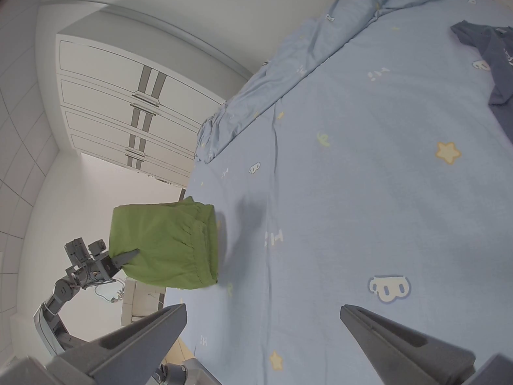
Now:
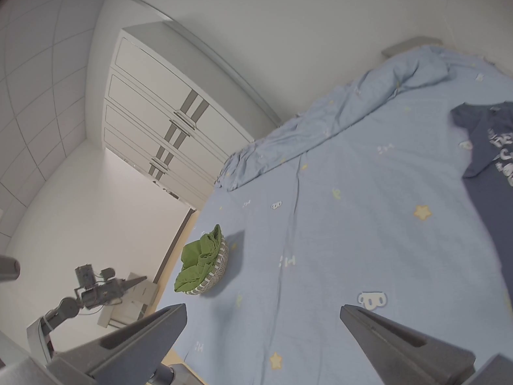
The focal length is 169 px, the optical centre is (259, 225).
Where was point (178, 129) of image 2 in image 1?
[141, 111]
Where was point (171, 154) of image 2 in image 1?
[143, 139]
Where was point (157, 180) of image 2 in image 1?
[138, 169]
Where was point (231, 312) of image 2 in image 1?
[225, 303]
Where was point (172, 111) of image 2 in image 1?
[130, 94]
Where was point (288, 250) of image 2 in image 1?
[273, 223]
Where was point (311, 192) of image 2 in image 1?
[292, 144]
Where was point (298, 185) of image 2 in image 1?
[275, 139]
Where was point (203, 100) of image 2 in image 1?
[159, 73]
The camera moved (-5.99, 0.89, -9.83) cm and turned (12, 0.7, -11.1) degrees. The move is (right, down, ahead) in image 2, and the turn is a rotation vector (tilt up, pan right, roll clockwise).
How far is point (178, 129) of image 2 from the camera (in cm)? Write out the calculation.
In image 1: (141, 111)
Lens distortion: too large to triangulate
Depth by eye ≈ 136.1 cm
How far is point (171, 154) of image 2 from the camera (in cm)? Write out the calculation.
In image 1: (143, 139)
Lens distortion: too large to triangulate
Depth by eye ≈ 166.1 cm
